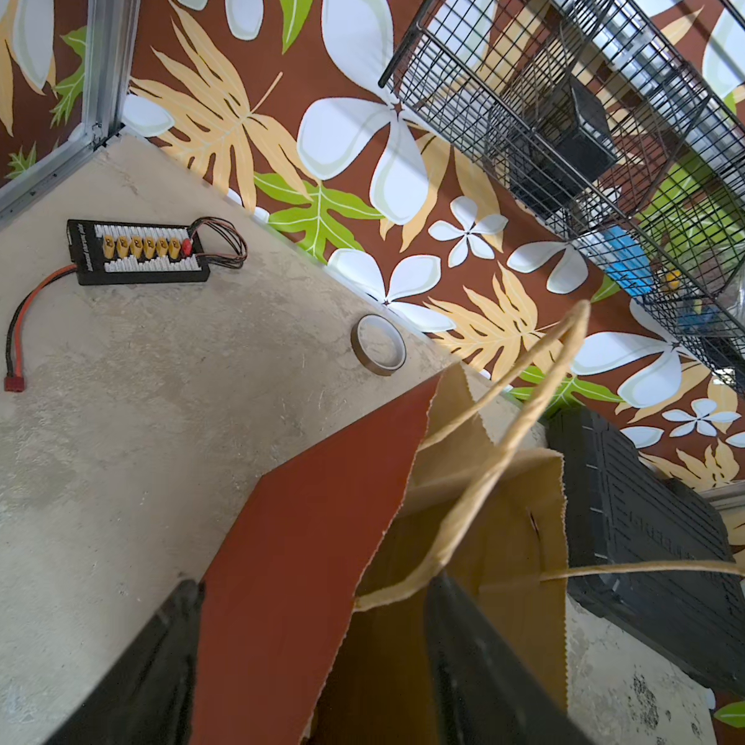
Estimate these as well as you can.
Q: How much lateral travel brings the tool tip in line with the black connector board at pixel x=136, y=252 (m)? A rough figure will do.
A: left by 0.20 meters
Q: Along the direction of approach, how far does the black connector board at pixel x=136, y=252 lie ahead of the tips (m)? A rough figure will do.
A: 0.40 meters
